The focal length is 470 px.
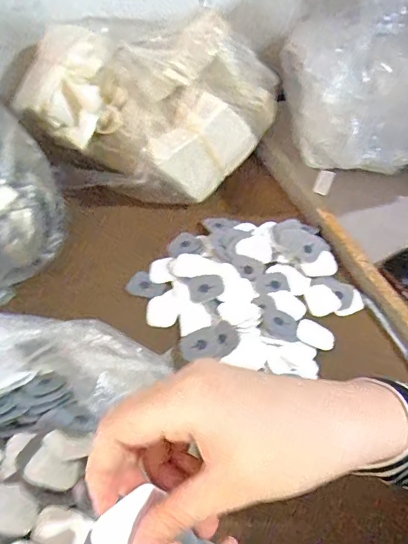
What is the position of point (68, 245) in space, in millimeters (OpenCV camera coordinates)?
(-165, -31, 582)

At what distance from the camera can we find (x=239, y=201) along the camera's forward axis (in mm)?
629

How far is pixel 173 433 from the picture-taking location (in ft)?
0.68

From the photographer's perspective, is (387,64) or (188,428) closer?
(188,428)

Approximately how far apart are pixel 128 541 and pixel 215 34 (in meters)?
0.53

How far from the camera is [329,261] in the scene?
537 millimetres

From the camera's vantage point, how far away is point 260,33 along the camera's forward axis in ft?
2.42

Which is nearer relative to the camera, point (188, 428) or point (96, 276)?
point (188, 428)

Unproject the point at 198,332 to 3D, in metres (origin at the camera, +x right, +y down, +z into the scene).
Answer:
(-0.005, 0.062, 0.468)

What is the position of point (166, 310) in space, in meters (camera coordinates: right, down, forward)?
(-0.039, 0.041, 0.489)

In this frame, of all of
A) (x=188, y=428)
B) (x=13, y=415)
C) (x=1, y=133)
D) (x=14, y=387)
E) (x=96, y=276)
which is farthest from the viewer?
(x=96, y=276)

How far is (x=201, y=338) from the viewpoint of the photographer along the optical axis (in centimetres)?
46.4

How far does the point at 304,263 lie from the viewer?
0.54 meters

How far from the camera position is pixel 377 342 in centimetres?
47.0

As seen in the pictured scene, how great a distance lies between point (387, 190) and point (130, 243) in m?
0.35

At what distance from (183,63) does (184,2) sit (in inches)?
6.66

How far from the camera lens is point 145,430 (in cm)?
20.8

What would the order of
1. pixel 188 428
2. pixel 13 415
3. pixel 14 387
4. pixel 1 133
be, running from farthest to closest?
pixel 1 133 → pixel 14 387 → pixel 13 415 → pixel 188 428

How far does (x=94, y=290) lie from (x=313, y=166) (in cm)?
33.7

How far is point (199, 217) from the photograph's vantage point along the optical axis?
1.997 feet

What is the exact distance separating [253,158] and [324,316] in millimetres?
270

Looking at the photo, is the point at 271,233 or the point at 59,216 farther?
the point at 271,233

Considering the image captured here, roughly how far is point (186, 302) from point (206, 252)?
0.242 ft
